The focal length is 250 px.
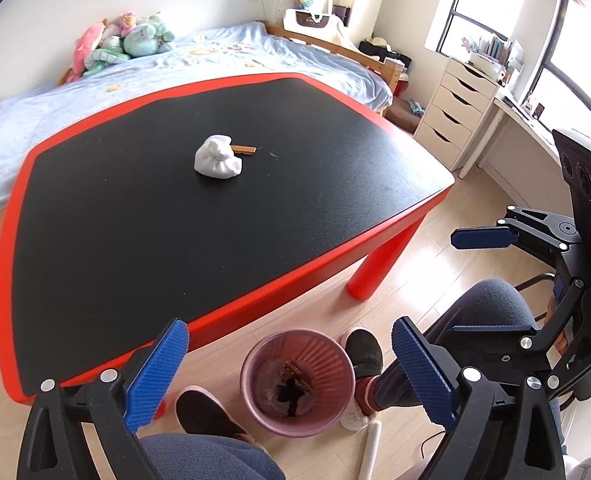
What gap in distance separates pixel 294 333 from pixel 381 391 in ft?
0.683

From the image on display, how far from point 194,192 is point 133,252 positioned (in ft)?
0.318

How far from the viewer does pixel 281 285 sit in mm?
220

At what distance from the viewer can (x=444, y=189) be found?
367 millimetres

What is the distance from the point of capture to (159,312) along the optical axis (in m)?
0.185

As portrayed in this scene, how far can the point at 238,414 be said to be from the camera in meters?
0.502

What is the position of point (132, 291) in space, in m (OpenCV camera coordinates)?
(-0.144, 0.044, 0.190)

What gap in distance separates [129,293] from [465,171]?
175.8cm

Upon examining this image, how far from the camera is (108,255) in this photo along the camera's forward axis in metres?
0.205

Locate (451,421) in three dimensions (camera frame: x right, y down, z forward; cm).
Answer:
(4.7, 5.3, 5.0)

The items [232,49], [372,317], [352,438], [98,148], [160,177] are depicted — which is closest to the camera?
[160,177]

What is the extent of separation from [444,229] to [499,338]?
1105mm

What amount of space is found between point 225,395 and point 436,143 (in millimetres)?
1705

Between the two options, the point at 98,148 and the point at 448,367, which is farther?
the point at 98,148

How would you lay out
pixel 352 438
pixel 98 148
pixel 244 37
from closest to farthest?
pixel 98 148 < pixel 352 438 < pixel 244 37

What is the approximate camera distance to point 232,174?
28.3 cm

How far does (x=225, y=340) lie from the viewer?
0.613 metres

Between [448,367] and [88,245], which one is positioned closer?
[448,367]

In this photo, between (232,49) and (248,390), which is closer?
(248,390)

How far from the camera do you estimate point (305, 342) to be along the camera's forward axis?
1.624 feet

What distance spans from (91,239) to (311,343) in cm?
43.4

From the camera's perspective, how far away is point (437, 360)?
71mm

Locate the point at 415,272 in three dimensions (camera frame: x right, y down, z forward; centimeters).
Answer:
(43.7, 11.3, 85.3)
